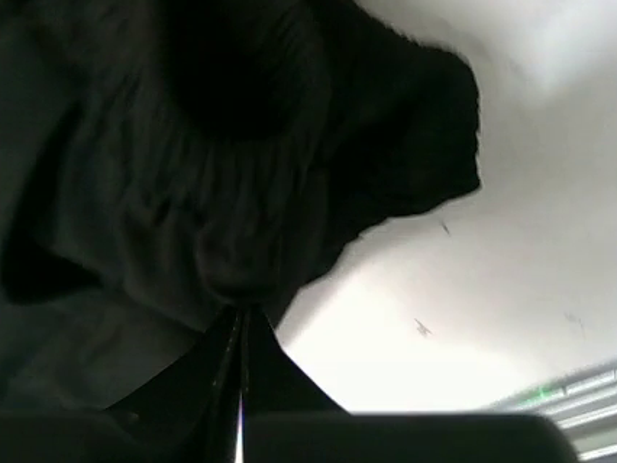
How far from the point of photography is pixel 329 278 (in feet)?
0.757

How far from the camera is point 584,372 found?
227mm

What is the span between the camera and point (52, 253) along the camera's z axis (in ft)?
0.646

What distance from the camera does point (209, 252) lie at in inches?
6.28

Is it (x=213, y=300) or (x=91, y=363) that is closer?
(x=213, y=300)

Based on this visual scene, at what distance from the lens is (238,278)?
15.9 cm

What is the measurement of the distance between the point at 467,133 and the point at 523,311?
8.7 centimetres

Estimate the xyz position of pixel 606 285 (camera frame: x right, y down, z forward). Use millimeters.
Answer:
(103, 19, 202)

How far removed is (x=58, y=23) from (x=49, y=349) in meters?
0.152

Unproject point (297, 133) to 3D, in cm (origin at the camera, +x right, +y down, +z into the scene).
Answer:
(-0.3, -2.5, 14.6)

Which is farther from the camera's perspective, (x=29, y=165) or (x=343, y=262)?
(x=343, y=262)

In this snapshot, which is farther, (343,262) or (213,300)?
(343,262)

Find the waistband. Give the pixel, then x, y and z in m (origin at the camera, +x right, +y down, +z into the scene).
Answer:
(225, 165), at (-0.022, -0.017, 0.149)

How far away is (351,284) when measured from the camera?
0.753 ft

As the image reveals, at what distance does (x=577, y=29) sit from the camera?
160mm

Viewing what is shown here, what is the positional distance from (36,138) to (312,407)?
0.138 metres

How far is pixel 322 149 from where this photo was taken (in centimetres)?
15.2

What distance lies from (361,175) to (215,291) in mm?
54
